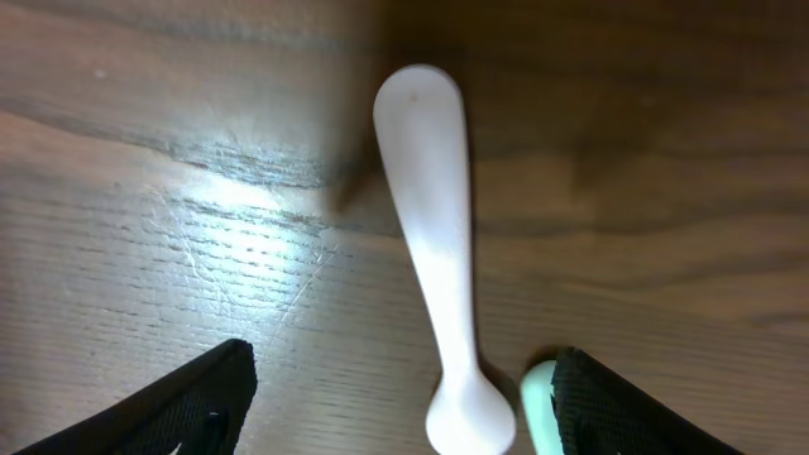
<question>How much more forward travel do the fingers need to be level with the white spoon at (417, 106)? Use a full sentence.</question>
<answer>The forward offset of the white spoon at (417, 106) from the gripper's fingertips along the gripper's axis is 0.037 metres.</answer>
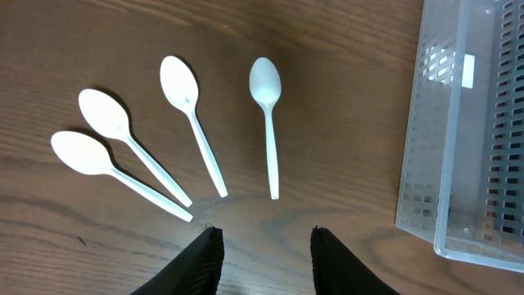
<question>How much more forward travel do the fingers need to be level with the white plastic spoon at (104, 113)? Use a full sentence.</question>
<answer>The forward offset of the white plastic spoon at (104, 113) from the gripper's fingertips along the gripper's axis is 0.209 metres.</answer>
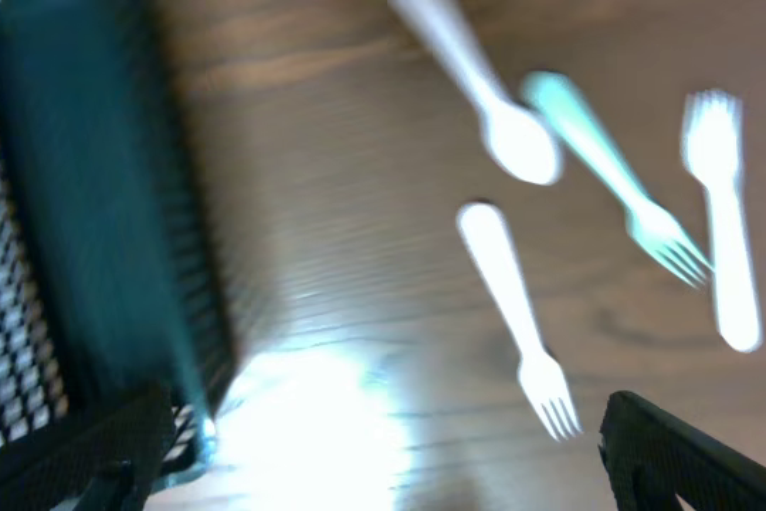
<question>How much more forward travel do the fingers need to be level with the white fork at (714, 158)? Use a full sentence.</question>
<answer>The forward offset of the white fork at (714, 158) from the gripper's fingertips along the gripper's axis is 0.218 metres.</answer>
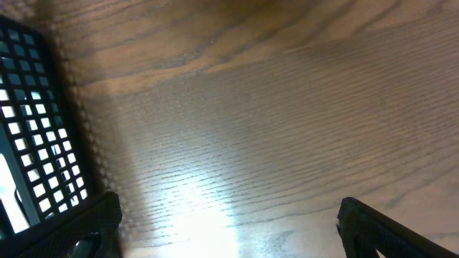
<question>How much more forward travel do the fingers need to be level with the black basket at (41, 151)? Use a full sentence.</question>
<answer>The forward offset of the black basket at (41, 151) from the gripper's fingertips along the gripper's axis is 0.087 metres.</answer>
